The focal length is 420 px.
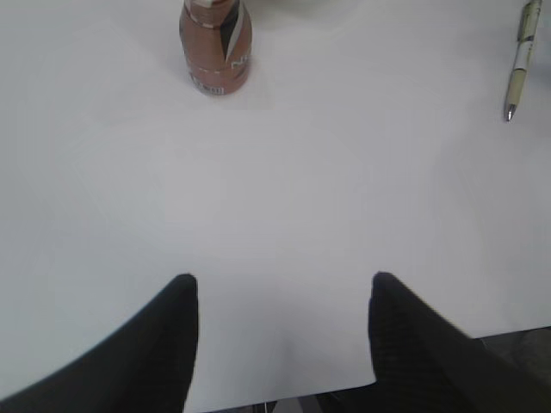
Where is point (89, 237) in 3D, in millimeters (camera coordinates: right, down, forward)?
(-159, 38, 363)

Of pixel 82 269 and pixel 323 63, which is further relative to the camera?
pixel 323 63

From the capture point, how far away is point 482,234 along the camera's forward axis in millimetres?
400

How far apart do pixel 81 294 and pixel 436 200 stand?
12.81 inches

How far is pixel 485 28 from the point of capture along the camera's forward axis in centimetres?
43.9

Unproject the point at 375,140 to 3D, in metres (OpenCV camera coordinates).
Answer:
(0.095, -0.050, 0.406)

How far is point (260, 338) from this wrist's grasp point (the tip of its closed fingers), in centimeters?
25.9

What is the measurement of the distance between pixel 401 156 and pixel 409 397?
0.338 meters

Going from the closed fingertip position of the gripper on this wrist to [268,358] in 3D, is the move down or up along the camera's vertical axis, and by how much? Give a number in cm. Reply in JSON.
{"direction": "down", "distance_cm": 10.9}

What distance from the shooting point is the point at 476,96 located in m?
0.425

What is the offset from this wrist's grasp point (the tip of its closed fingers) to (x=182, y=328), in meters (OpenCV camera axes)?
(-0.025, 0.001, -0.018)

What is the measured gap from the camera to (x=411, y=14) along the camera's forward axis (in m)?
0.434

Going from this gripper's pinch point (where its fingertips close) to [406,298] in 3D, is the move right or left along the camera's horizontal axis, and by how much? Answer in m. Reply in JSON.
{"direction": "right", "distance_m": 0.029}

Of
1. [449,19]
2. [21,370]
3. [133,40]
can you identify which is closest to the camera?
[21,370]

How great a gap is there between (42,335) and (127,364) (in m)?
0.327

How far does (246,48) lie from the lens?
33.7 centimetres

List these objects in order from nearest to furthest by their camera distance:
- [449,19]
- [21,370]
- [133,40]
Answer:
[21,370], [133,40], [449,19]

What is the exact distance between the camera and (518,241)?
40.3 cm

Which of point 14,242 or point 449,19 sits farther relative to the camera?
point 449,19

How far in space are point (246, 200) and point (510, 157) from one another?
262 millimetres

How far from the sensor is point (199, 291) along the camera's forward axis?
36.3 cm

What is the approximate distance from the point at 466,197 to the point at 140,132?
309 mm

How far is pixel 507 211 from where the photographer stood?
1.335 feet

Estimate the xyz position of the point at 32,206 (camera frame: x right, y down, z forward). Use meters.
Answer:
(-0.208, 0.012, 0.364)

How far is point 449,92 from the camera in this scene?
1.388 ft

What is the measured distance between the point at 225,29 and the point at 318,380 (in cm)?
29.0

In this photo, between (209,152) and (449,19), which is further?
(449,19)
